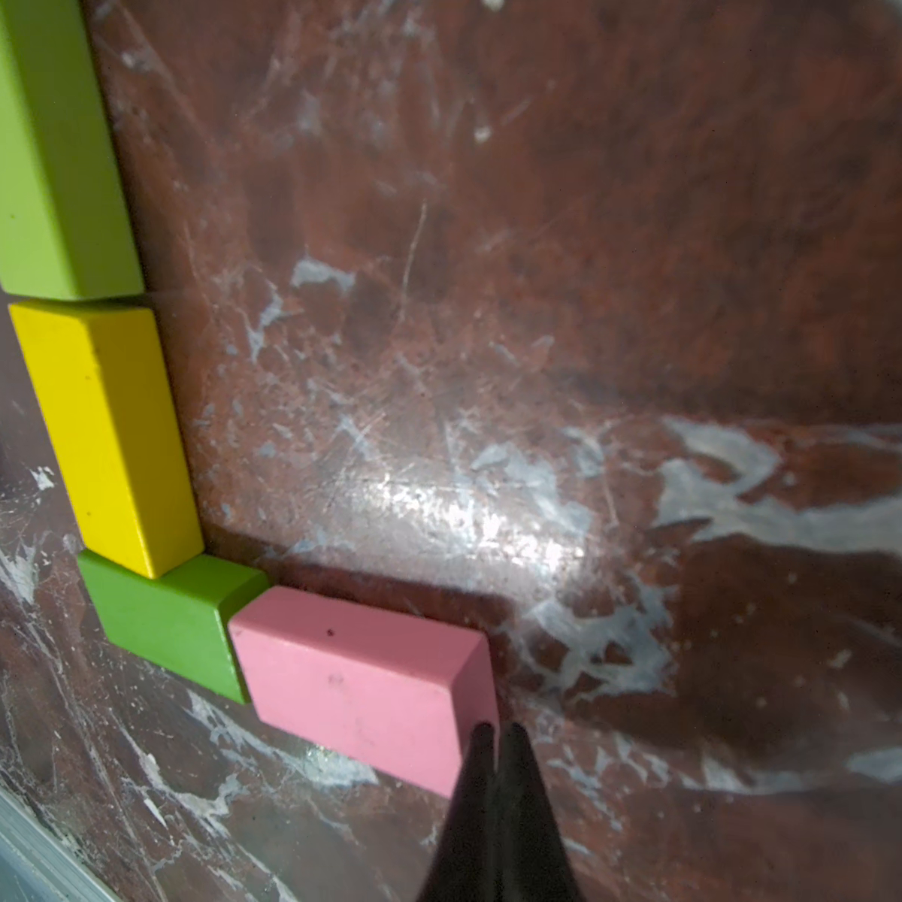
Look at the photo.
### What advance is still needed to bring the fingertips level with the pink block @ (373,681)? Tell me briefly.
Looks like 0.3 in.

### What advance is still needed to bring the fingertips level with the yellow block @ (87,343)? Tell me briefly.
Looks like 1.5 in.

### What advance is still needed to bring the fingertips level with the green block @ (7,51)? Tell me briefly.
Looks like 1.7 in.

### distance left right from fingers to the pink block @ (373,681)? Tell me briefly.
Estimate: 1.0 in left.

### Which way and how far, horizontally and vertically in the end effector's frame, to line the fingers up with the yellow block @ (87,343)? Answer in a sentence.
It's 3.3 in left and 2.4 in up in the gripper's frame.

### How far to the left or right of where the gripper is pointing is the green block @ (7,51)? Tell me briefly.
Around 3.3 in left.

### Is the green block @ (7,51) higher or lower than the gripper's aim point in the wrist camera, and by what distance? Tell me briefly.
You need 4.2 in up.

